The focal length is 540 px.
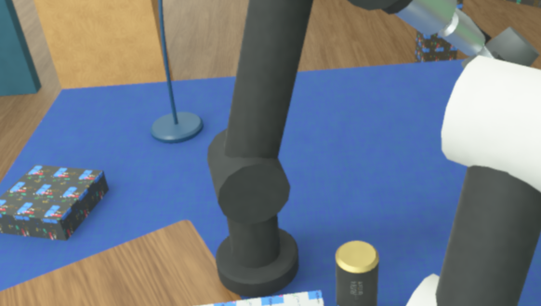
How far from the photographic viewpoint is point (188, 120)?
47.12 inches

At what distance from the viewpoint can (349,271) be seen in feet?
2.086

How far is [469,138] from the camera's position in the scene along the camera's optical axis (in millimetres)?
474

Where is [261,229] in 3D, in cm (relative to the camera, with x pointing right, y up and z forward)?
(-1.1, -10.5, 74.7)

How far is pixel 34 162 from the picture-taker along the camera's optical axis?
1137mm

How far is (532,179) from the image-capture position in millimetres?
454

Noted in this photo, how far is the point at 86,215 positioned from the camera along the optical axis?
972mm

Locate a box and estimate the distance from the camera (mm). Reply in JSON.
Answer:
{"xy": [47, 202], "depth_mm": 941}

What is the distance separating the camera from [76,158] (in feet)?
3.727

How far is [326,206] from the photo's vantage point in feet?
3.081

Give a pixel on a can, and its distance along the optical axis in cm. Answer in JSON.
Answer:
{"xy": [356, 289], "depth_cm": 64.9}
